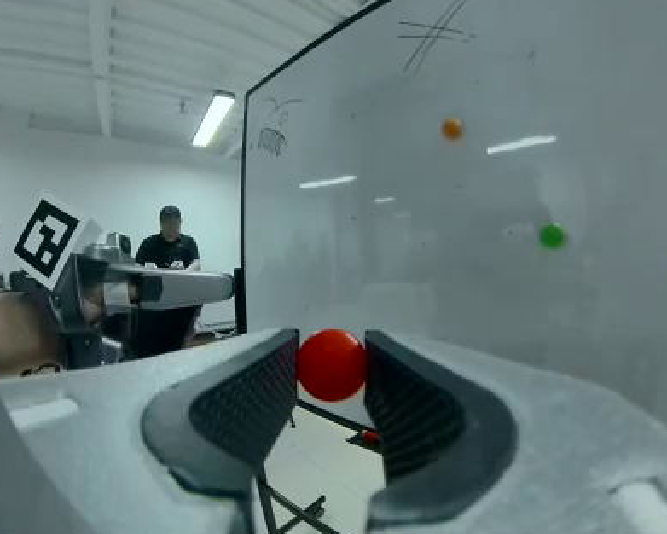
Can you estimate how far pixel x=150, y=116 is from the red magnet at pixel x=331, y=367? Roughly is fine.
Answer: 148 in
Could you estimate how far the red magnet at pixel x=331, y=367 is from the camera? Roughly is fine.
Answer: 4 in
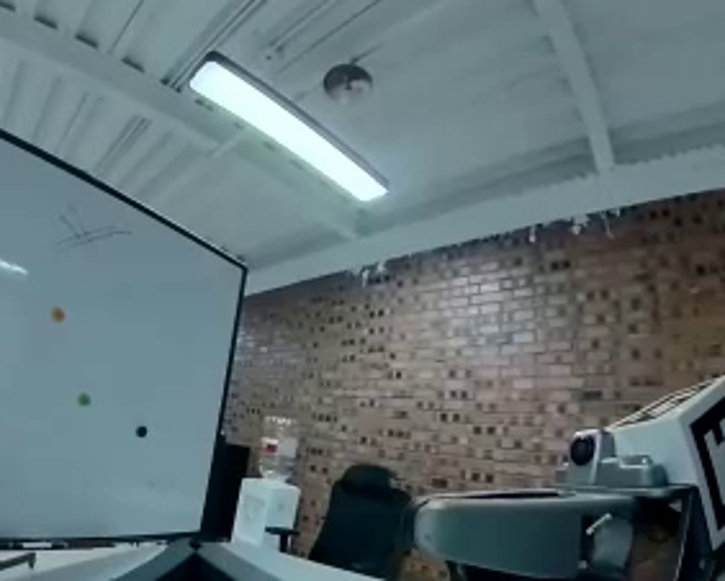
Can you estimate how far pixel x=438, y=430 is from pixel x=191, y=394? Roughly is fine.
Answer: 64 in
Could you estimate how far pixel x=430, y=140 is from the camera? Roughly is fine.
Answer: 96 in
